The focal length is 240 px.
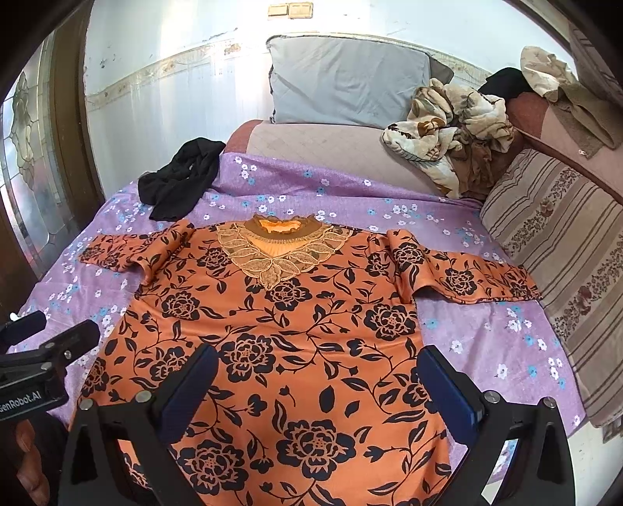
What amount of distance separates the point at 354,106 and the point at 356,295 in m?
0.643

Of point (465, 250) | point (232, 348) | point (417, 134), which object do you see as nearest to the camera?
point (232, 348)

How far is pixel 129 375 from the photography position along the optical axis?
0.219 metres

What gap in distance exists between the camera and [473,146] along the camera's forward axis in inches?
21.72

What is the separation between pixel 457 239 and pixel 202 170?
72.8 cm

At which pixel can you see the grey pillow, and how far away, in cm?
(346,81), 58.4 cm

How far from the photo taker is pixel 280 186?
651mm

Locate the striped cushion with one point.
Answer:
[564, 253]

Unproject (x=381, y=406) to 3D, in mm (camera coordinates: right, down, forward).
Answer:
(72, 144, 227)

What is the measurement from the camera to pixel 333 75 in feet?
1.877

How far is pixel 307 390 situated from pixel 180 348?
16.9 cm

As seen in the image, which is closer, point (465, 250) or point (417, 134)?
point (465, 250)

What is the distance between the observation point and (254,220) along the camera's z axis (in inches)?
19.96

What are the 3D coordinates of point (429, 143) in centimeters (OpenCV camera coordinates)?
(34.1, -38.8, 58.2)

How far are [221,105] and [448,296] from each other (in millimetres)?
942

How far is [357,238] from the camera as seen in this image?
472 mm

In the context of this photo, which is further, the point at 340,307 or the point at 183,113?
the point at 183,113

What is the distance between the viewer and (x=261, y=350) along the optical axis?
276mm

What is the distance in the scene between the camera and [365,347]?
11.16 inches
